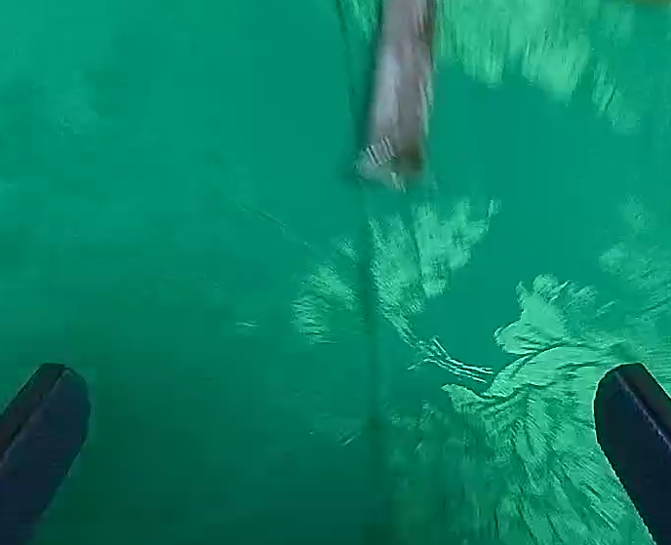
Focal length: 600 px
Work out how far the point at column 284, row 395 is from the camera's viewpoint. Answer: 16.7 cm
how far away is the point at column 54, row 110 from the camera in this shot Answer: 20.3 cm
Tell me if the point at column 76, row 267 is nearer to the camera than 8 cm. Write 1 for yes and 0 for no. Answer: 0
From where this photo was taken, how far away is the point at column 19, row 308? Answer: 17.0 cm
I'd like the distance from the camera to the point at column 226, row 520. Answer: 15.1 cm
Guess how far the point at column 345, row 405 is from the lens. Answer: 16.7 cm
Distance of the point at column 606, row 257 from the lens? Answer: 19.1 cm
Measure how far the point at column 54, row 110 and the point at column 76, row 267 are from each other. Answer: 6.8 cm
